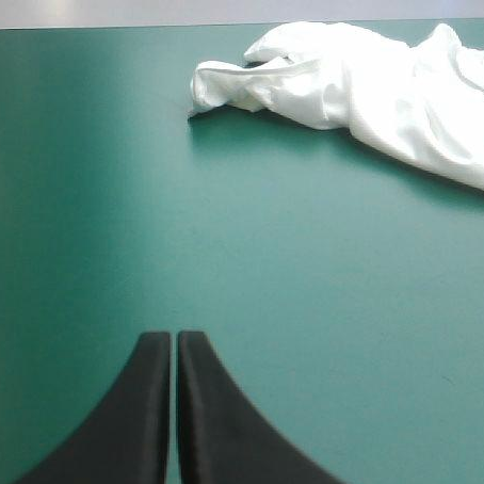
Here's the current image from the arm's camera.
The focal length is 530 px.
What's the straight-line gap from fingertip to the white cloth at x=433, y=103? Give it in mm. Tell me briefly. 444 mm away.
